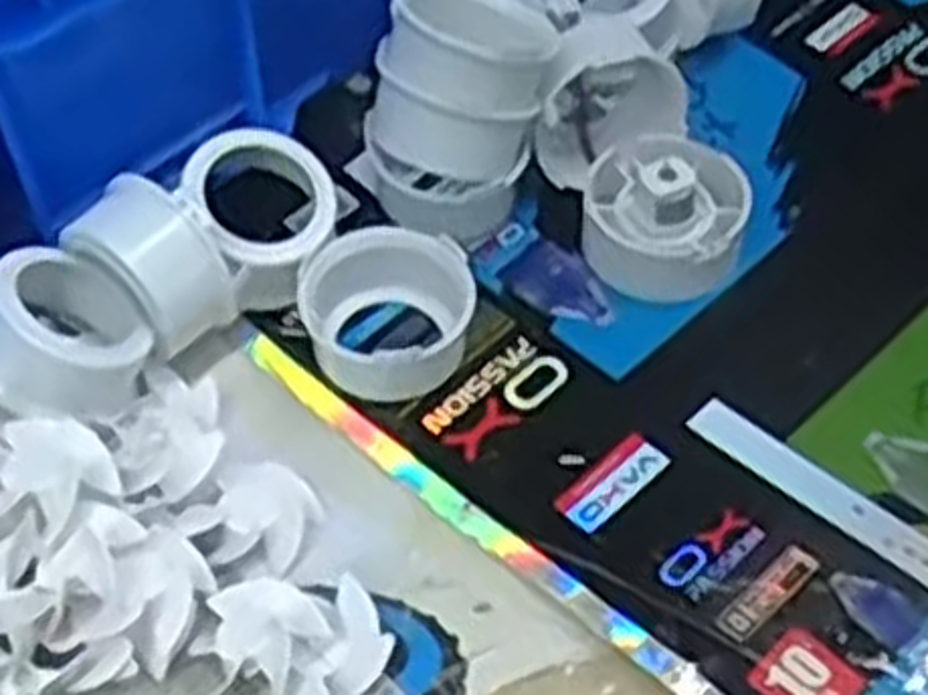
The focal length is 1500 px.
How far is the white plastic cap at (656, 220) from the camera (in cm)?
50.3
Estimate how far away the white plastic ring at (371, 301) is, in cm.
47.7
